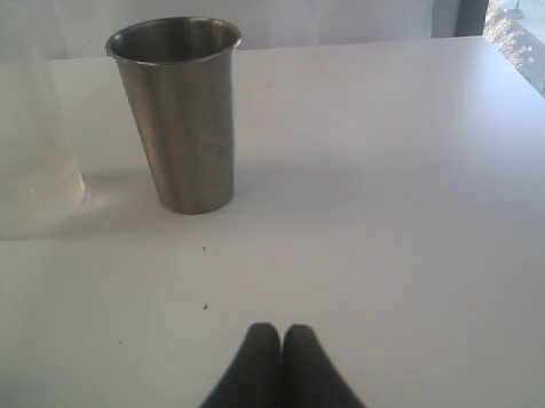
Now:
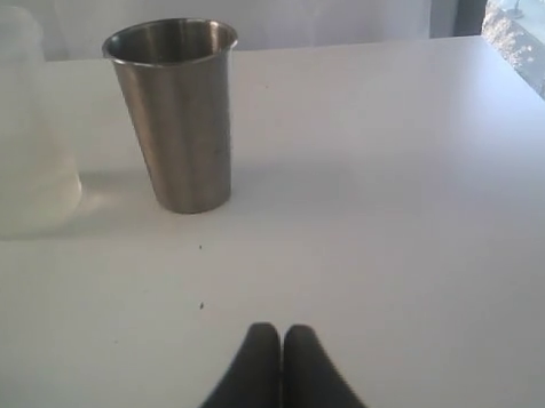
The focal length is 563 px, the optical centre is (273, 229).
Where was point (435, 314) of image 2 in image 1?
[440, 316]
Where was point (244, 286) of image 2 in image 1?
[248, 287]
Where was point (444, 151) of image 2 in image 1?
[448, 151]
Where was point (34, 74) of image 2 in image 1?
[37, 73]
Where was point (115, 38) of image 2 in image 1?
[118, 36]
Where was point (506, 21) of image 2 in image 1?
[507, 21]
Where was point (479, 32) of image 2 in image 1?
[480, 32]
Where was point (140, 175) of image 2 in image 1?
[142, 175]
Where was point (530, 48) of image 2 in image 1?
[531, 48]
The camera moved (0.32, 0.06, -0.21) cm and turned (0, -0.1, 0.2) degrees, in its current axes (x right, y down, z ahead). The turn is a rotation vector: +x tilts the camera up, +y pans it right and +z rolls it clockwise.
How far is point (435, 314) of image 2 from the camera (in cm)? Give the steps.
In image 1: (440, 316)
Lens distortion: small
With the camera's turn undone = (440, 316) rotated by (0, 0.1, -0.2) degrees = (441, 315)
Parallax in x = 441 - 435 = 6 px, too small to triangulate
Depth ~ 33.3 cm
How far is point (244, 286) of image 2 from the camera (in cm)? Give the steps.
In image 1: (248, 287)
Lens distortion: small
With the camera's turn undone = (248, 287) rotated by (0, 0.1, -0.2) degrees = (249, 287)
Parallax in x = 249 - 244 = 5 px, too small to triangulate
Depth ~ 36.2 cm
